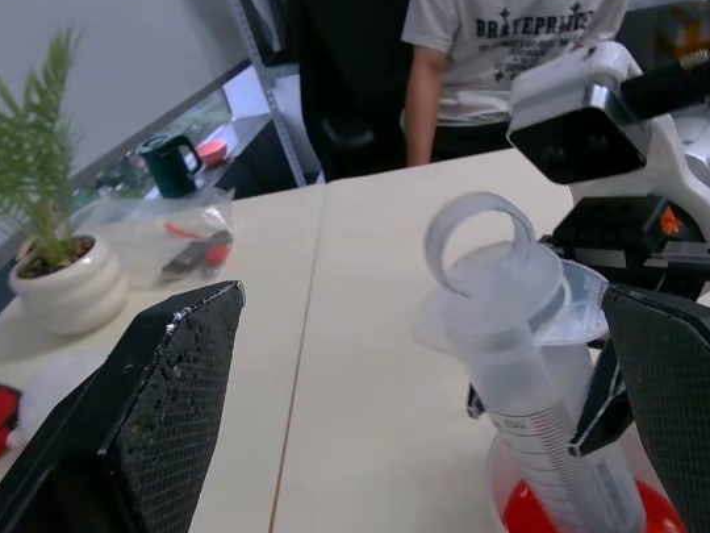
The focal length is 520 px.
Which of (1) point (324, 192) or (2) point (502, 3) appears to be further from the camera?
(2) point (502, 3)

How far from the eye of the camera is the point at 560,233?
20.4 cm

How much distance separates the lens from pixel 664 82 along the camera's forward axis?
164 millimetres

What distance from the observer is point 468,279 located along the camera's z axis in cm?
15.6

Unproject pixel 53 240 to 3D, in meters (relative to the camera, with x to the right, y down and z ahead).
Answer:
(-0.292, -0.026, 0.509)

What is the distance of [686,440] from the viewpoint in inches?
2.90

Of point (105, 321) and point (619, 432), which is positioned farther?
point (105, 321)

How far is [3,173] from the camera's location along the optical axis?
1.435 ft

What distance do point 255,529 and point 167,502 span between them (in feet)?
0.928

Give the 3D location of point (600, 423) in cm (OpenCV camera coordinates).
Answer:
(7.3, 4.7, 15.2)

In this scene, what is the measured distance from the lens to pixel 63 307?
49.8 cm

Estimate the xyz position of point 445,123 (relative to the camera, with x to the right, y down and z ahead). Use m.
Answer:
(0.201, -0.322, 1.154)

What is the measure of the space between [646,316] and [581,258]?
12.1 cm

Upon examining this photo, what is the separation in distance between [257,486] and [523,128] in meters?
0.277

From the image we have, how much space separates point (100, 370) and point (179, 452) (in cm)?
1.6

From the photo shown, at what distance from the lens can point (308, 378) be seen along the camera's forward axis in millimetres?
412

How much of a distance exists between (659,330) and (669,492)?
2.5cm

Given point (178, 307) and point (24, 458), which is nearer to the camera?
point (24, 458)

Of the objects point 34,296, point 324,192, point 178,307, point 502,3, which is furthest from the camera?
point 502,3

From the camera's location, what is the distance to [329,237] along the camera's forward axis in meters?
0.580

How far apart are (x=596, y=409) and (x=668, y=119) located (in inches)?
4.54

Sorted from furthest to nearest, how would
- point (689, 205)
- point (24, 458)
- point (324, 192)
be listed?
point (324, 192) > point (689, 205) > point (24, 458)

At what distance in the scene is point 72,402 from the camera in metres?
0.066
